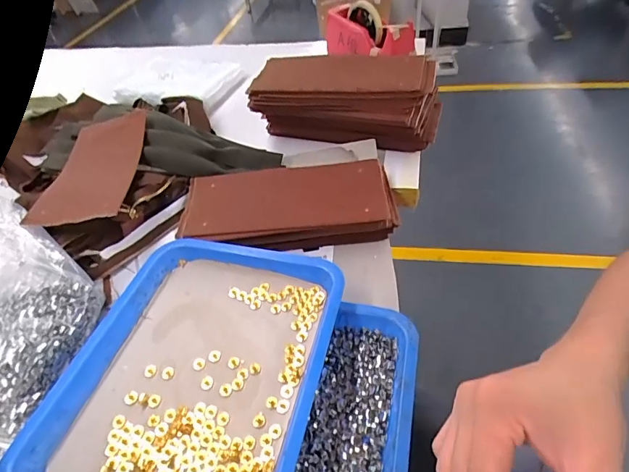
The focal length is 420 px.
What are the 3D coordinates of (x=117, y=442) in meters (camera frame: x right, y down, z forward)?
(-0.165, 0.174, 0.355)

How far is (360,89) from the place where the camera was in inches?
23.66

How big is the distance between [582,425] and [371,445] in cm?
19.0

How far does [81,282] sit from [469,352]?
56.86 inches

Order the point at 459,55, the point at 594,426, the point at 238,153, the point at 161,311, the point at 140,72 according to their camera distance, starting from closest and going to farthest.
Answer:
1. the point at 594,426
2. the point at 161,311
3. the point at 238,153
4. the point at 140,72
5. the point at 459,55

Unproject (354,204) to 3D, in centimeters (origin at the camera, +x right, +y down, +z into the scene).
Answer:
(4.9, -3.9, 51.7)

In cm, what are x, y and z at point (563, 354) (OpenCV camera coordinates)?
(16.3, 7.8, 27.7)

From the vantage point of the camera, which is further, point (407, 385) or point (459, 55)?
point (459, 55)

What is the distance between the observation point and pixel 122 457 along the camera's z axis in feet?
1.135

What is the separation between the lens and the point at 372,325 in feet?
1.420

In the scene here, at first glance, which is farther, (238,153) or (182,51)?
(182,51)

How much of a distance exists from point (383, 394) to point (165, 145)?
1.518 feet

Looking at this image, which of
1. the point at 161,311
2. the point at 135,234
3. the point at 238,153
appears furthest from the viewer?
the point at 238,153

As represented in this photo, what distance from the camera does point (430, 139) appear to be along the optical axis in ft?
1.996

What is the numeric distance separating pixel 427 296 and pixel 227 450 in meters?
1.244

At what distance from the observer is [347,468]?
0.355 metres

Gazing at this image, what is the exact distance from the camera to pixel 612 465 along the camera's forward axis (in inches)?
8.33

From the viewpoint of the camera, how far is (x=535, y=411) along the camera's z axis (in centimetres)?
22.7

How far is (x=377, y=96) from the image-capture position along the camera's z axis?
573mm

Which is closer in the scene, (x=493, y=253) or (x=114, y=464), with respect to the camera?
(x=114, y=464)

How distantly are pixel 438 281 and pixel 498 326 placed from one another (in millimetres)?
293

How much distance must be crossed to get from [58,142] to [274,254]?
44.3 centimetres

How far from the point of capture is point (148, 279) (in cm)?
45.8
